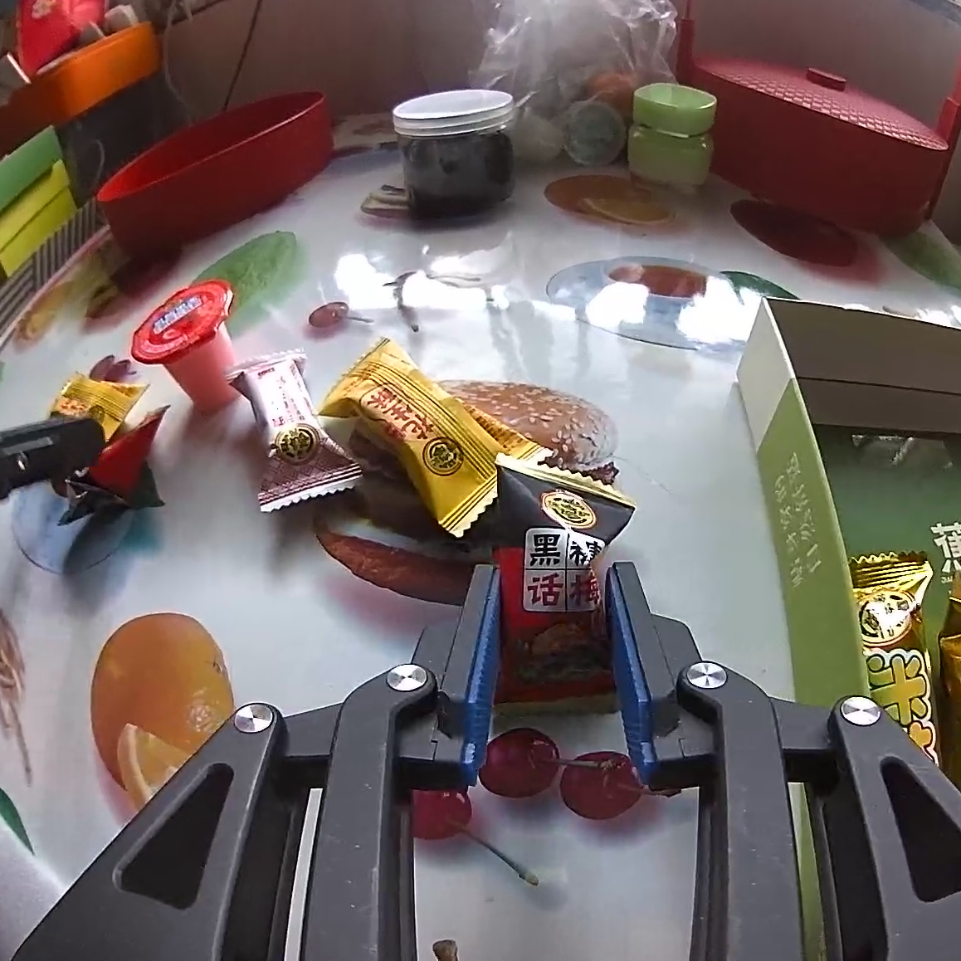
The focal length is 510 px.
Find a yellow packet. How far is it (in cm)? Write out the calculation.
Location: (418, 439)
Endpoints: (398, 461), (457, 400)
Size in the image = sqrt((457 - 398)**2 + (461 - 400)**2) = 85 px
True size ~ 2.5 cm
Distance from the camera = focal length * true size / size in the image = 510 * 2.5 / 85 = 15.0 cm
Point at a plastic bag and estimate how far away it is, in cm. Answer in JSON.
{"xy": [568, 7], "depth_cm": 24.7}
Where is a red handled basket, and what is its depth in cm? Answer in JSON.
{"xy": [817, 124], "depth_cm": 23.4}
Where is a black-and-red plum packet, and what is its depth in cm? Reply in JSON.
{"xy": [555, 605], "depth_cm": 11.2}
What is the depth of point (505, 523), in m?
0.122
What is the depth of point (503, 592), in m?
0.114
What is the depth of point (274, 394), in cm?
15.7
